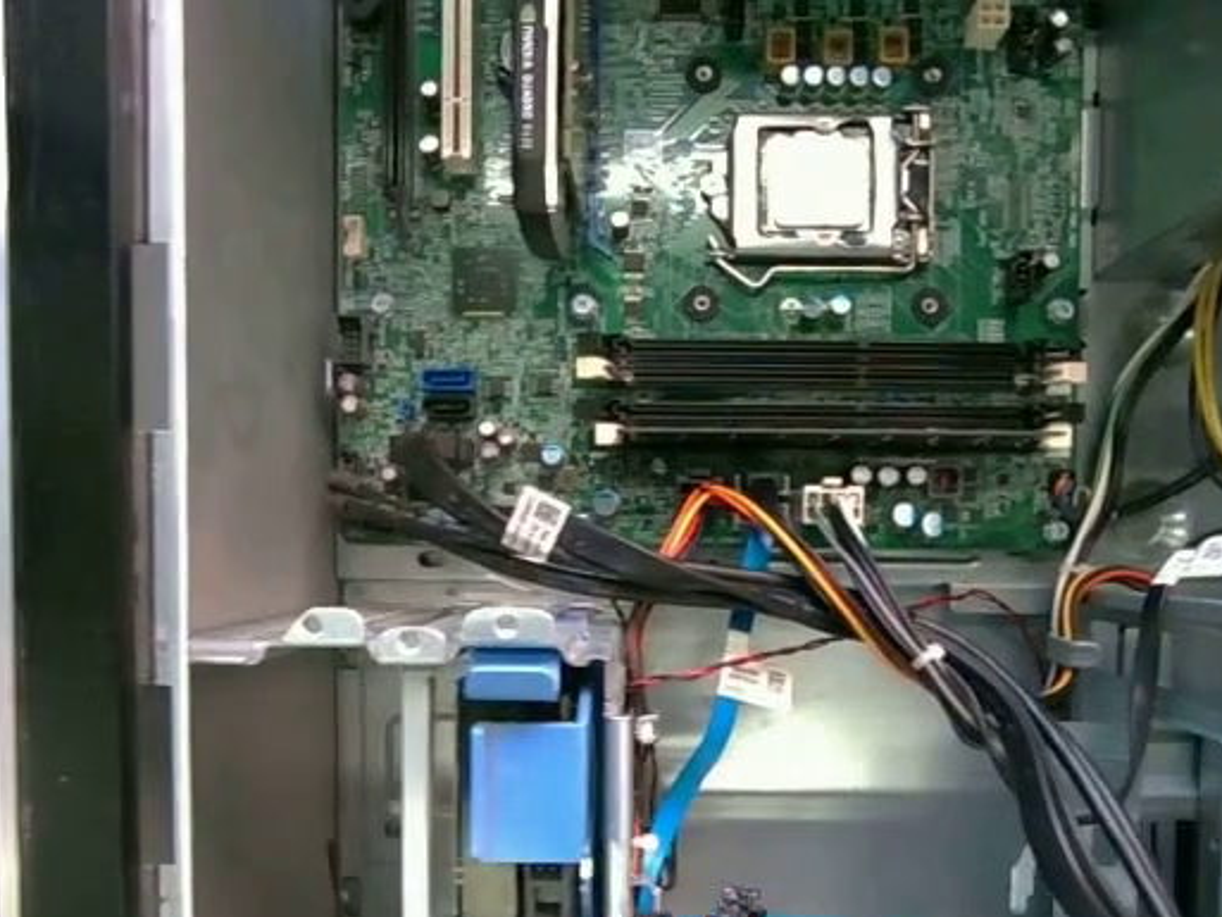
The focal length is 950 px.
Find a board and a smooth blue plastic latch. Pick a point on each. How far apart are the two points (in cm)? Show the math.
Board: at (439, 284), depth ≈ 30.9 cm
Smooth blue plastic latch: at (530, 768), depth ≈ 17.5 cm
Difference in the image plane ≈ 14.0 cm
Depth difference = 30.9 - 17.5 = 13.4 cm
Straight-line distance = sqrt(difference in the image plane^2 + depth difference^2) = sqrt(14.0^2 + 13.4^2) = 19.4 cm
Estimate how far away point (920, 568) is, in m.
0.319
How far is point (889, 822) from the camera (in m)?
0.334
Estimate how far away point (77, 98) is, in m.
0.153
